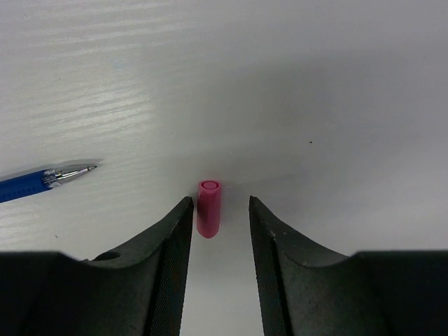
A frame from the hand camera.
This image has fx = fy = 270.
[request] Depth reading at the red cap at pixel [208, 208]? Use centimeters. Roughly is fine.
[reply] Its depth is about 15 centimetres.
